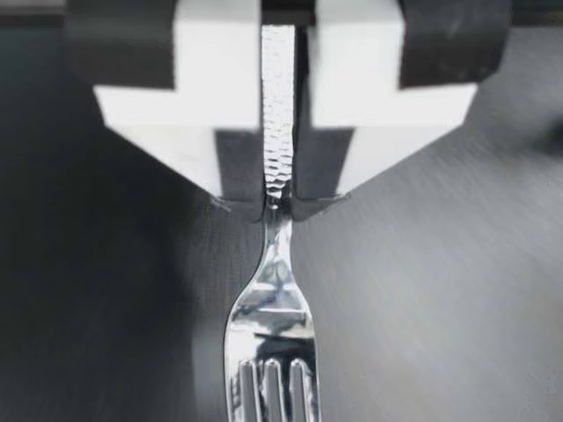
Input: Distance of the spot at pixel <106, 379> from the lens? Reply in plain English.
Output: The spot at pixel <106, 379> sits 19.7 cm from the camera.
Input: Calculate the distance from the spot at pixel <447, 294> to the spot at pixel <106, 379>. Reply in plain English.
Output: The straight-line distance between the spot at pixel <447, 294> and the spot at pixel <106, 379> is 13.6 cm.
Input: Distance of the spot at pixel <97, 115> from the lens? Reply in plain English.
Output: The spot at pixel <97, 115> appears at a camera distance of 21.3 cm.
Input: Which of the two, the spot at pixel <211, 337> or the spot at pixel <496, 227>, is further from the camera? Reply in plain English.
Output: Of the spot at pixel <211, 337> and the spot at pixel <496, 227>, the one with the larger depth is the spot at pixel <496, 227>.
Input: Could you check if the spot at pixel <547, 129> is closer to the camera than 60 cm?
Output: yes
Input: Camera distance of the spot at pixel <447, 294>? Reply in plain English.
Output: The estimated depth of the spot at pixel <447, 294> from the camera is 23.1 cm.
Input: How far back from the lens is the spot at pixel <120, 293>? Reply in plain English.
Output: The spot at pixel <120, 293> has a depth from the camera of 20.5 cm.
